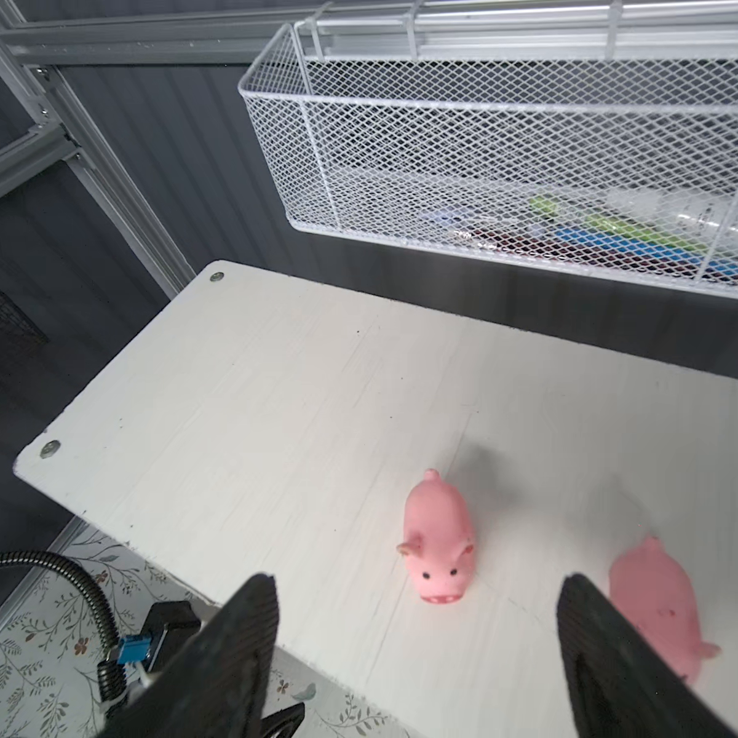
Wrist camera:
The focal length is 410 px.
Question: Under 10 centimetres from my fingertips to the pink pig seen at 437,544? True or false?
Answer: true

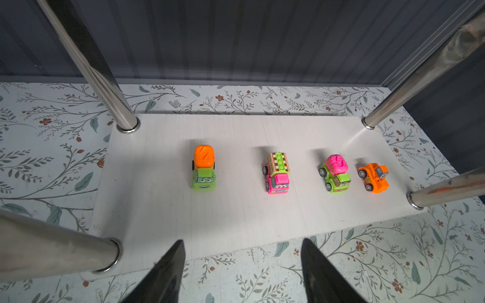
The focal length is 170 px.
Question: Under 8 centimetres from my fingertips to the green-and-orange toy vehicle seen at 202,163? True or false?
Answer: false

